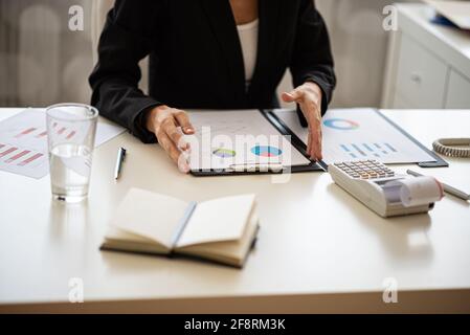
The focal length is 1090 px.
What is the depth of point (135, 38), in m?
2.07
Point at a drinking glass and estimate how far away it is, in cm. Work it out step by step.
Pixel: (70, 149)
Edge pixels: (69, 201), (72, 104)
Size in pixels = sqrt((72 - 69)^2 + (201 - 104)^2) = 97 px
Actual size: about 14.8 cm
Depth = focal length * actual size / size in pixels = 1090 * 14.8 / 97 = 166.3 cm
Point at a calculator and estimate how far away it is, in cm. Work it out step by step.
Pixel: (373, 186)
Edge pixels: (330, 164), (426, 211)
Size in pixels = sqrt((426 - 330)^2 + (211 - 164)^2) = 107 px
Actual size: about 16.9 cm
Depth = focal length * actual size / size in pixels = 1090 * 16.9 / 107 = 172.2 cm
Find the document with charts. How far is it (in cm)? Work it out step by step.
Pixel: (360, 137)
Edge pixels: (274, 112), (433, 158)
Size in pixels = sqrt((433 - 274)^2 + (158 - 112)^2) = 166 px
Actual size: about 30.1 cm
Depth = focal length * actual size / size in pixels = 1090 * 30.1 / 166 = 197.6 cm
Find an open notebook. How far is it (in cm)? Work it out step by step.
Pixel: (184, 226)
Edge pixels: (111, 224), (258, 228)
Size in pixels = sqrt((258 - 111)^2 + (228 - 224)^2) = 147 px
Actual size: about 20.7 cm
Depth = focal length * actual size / size in pixels = 1090 * 20.7 / 147 = 153.5 cm
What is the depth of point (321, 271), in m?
1.51
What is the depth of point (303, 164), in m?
1.84
